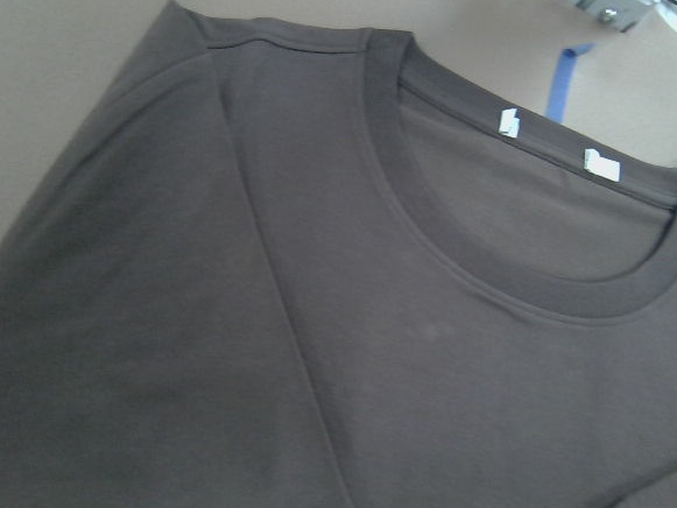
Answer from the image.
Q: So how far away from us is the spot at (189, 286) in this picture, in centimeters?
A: ~20.2 centimeters
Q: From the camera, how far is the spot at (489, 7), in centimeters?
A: ~29.3 centimeters
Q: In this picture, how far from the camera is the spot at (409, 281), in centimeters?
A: ~22.9 centimeters
